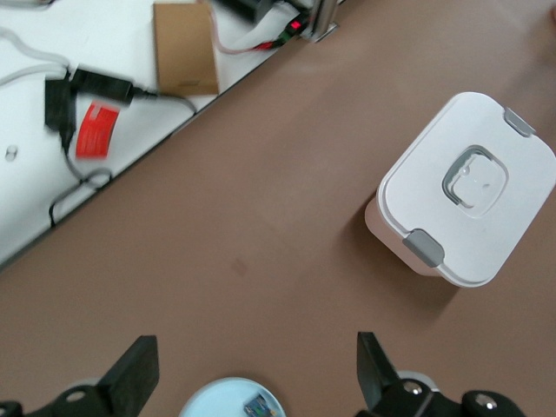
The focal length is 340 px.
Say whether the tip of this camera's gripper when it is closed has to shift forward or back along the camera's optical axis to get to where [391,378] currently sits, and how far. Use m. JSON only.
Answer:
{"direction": "back", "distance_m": 0.051}

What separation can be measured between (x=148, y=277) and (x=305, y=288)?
290mm

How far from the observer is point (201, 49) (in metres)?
0.698

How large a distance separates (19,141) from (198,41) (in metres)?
0.400

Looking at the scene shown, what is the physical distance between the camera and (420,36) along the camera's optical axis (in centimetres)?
82.3

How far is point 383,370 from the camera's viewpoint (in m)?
0.116

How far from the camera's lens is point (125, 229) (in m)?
0.624

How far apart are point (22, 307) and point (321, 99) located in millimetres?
697

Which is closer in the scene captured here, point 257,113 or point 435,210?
point 435,210

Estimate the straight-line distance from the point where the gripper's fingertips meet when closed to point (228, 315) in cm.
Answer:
47.0

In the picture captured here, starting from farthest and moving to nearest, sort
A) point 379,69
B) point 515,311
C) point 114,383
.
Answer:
1. point 379,69
2. point 515,311
3. point 114,383

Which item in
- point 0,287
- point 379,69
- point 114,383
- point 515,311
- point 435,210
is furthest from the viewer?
point 379,69

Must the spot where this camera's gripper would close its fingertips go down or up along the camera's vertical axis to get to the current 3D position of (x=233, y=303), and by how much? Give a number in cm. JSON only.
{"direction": "down", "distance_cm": 10.5}

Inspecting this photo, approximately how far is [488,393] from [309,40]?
81.8 centimetres

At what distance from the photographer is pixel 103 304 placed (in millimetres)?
588

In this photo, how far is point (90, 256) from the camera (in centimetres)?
60.5

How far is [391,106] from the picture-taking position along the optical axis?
2.497 ft

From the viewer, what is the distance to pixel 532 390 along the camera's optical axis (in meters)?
0.641

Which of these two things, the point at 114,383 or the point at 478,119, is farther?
the point at 478,119

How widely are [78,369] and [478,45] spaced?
1.114 m

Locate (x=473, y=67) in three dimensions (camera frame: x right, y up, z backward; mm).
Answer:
(475, 356, -819)

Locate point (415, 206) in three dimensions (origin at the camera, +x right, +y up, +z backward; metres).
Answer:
(0.215, 0.009, -0.534)

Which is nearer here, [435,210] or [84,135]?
[435,210]

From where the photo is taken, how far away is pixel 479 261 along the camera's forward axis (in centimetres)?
52.4

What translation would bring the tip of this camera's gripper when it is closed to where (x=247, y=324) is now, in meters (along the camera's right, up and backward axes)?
(-0.051, -0.141, -0.445)

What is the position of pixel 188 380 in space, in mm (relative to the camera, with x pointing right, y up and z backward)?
(-158, -289, -575)

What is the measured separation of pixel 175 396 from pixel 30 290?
1.018 ft
